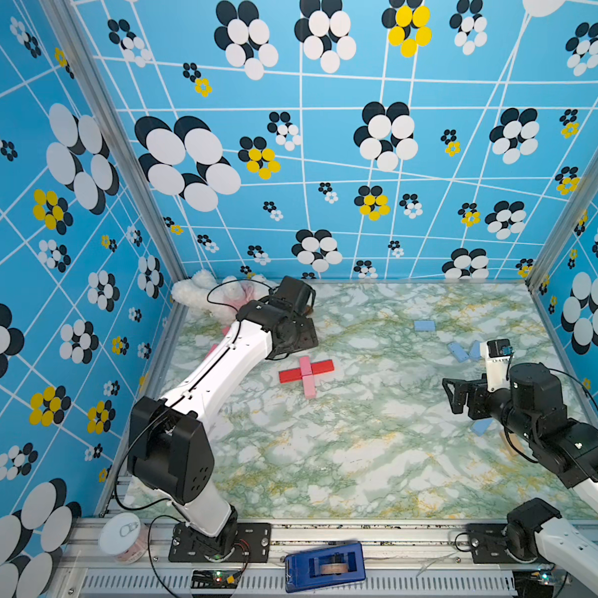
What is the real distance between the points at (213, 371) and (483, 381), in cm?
47.2
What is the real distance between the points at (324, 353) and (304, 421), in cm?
20.9
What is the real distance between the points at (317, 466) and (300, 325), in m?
0.341
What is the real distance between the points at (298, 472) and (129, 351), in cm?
54.2
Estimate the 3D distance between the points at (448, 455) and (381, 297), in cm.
51.2
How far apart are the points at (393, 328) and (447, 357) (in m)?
0.173
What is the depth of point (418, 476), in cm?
83.8
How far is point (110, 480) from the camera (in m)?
0.883
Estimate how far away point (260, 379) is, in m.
1.000
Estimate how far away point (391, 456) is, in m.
0.867
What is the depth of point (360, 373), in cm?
101.2
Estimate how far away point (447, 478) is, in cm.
83.8
